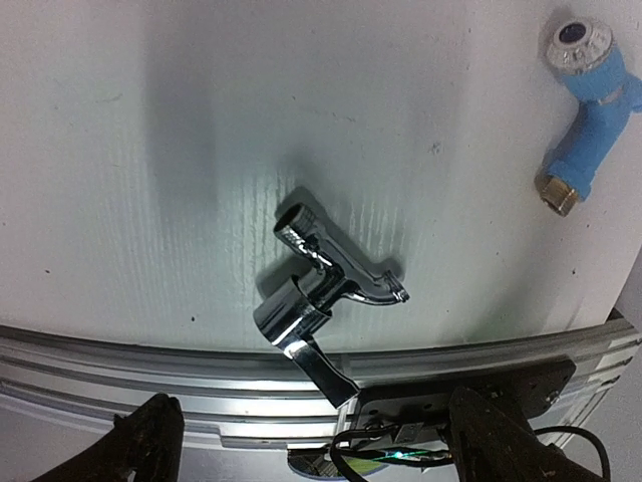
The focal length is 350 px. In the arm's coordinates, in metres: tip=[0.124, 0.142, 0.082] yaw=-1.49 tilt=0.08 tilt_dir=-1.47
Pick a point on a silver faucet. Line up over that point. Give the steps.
Silver faucet: at (297, 310)
Going straight down, the gripper lands at: (303, 260)
Gap right in the picture: about -0.004 m
Gap up in the picture: about -0.015 m
Picture right, in the arm's axes = (cos(yaw), sin(yaw)) = (cos(-1.49), sin(-1.49)) = (0.081, -0.997)
Picture up, in the arm's axes = (-sin(yaw), cos(yaw)) = (0.997, 0.081)
Move = gap right * picture right + gap up * picture up = -0.004 * (0.081, -0.997) + (-0.015) * (0.997, 0.081) = (-0.015, 0.003) m
Target = tip + move = (0.124, 0.142) + (-0.015, 0.003) = (0.109, 0.145) m
Distance to move = sqrt((-0.015)^2 + 0.003^2) = 0.015 m
Lined up already (within 0.02 m)? 0.015 < 0.02, so yes
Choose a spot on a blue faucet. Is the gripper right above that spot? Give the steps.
Blue faucet: at (583, 52)
Going straight down, the gripper lands at: (303, 260)
Gap right in the picture: about 0.134 m
Gap up in the picture: about 0.118 m
Picture right, in the arm's axes = (cos(yaw), sin(yaw)) = (cos(-1.49), sin(-1.49)) = (0.081, -0.997)
Picture up, in the arm's axes = (-sin(yaw), cos(yaw)) = (0.997, 0.081)
Move = gap right * picture right + gap up * picture up = 0.134 * (0.081, -0.997) + 0.118 * (0.997, 0.081) = (0.128, -0.124) m
Target = tip + move = (0.124, 0.142) + (0.128, -0.124) = (0.252, 0.018) m
Distance to move = sqrt(0.128^2 + (-0.124)^2) = 0.178 m
Lined up (within 0.02 m)? 0.178 >= 0.02, so no
